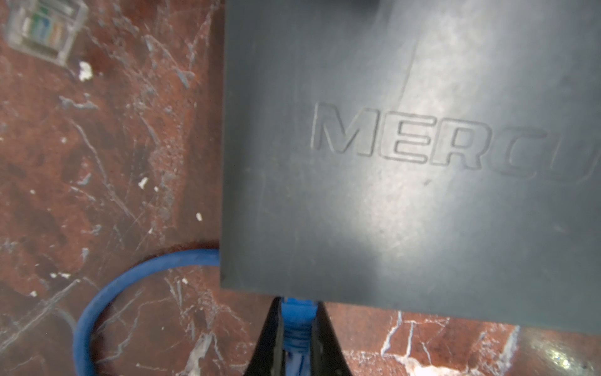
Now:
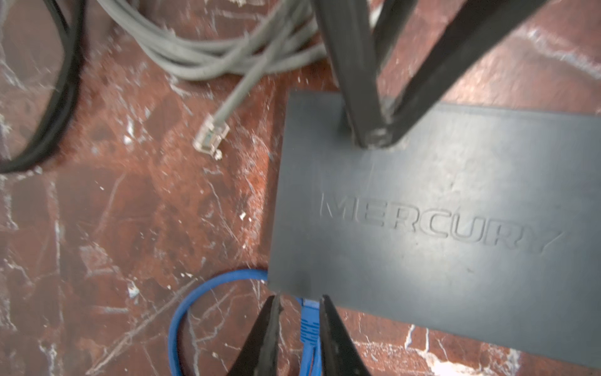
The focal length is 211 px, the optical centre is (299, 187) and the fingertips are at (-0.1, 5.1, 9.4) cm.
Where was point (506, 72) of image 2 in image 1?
out of view
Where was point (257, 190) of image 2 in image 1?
[164, 139]
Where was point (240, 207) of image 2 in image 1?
[136, 169]
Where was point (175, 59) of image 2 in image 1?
out of view
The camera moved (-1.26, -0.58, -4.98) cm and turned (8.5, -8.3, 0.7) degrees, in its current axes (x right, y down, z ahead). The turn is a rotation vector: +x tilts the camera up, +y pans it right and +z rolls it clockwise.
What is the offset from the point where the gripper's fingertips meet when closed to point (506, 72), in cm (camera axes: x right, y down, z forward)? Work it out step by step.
Same point in image 1: out of view, so can't triangulate
Estimated depth ≈ 11.2 cm
Right of the camera ≈ 11.0 cm
Down from the camera ≈ -5.7 cm
Offset = (right, down, depth) − fingertips = (11.0, -5.7, 11.2) − (-0.1, 5.1, 9.4) = (11.1, -10.8, 1.8) cm
Between the fingers? no
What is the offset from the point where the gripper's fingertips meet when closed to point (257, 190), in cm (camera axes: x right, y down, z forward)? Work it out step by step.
Same point in image 1: (164, 139)
Lens distortion: small
Without the rotation = (164, 139) rotated by (-8.5, 8.3, -0.7) degrees = (206, 175)
Parallax in x = 206 − 257 = -51 px
Pixels from centre = 206 − 299 = -93 px
Depth = (focal length × move right − pixels from centre × move ahead) / parallax = (211 × (-1.26) − (-93) × (-4.98)) / (-51) = (-265.86 − 463.14) / (-51) = -729 / (-51) = 14.3 cm
Right of the camera = (x − centre x) × depth / focal length = (257 − 299) × 14.3 / 211 = -2.8 cm
Down from the camera = (y − centre y) × depth / focal length = (190 − 187) × 14.3 / 211 = 0.2 cm
Offset = (right, down, depth) − fingertips = (-2.8, 0.2, 14.3) − (-0.1, 5.1, 9.4) = (-2.7, -4.9, 4.9) cm
Between the fingers? no
